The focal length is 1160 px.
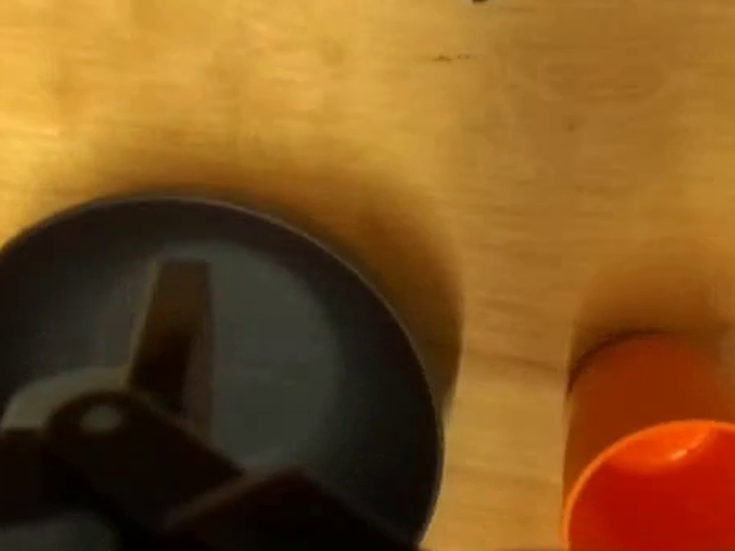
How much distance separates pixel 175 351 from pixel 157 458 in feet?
0.074

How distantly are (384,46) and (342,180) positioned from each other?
0.050m

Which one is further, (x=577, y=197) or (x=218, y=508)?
(x=577, y=197)

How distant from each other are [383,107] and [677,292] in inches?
4.85

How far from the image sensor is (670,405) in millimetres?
370

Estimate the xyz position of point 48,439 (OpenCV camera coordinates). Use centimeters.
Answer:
(-3.1, 1.6, 11.2)

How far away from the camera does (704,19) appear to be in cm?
38.3

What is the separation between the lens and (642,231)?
41.2 centimetres

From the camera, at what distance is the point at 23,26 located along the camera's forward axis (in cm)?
39.8

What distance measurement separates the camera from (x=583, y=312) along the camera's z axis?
1.393 ft

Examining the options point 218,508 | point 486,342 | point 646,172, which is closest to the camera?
point 218,508

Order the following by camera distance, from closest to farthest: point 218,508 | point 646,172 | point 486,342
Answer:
point 218,508 → point 646,172 → point 486,342

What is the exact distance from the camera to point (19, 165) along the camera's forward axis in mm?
418

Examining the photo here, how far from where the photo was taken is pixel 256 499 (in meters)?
0.096

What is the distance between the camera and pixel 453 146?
1.329 feet

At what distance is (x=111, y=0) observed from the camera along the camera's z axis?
393 millimetres

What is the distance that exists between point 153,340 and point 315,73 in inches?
10.91

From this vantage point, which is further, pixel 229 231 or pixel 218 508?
pixel 229 231

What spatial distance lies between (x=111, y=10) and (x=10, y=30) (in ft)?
0.125

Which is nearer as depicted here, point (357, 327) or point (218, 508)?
point (218, 508)

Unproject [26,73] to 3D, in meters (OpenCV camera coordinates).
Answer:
(-0.122, -0.072, 0.405)

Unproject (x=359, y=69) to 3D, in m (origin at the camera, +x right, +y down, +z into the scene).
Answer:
(-0.003, -0.071, 0.397)

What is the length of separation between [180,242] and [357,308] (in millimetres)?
69
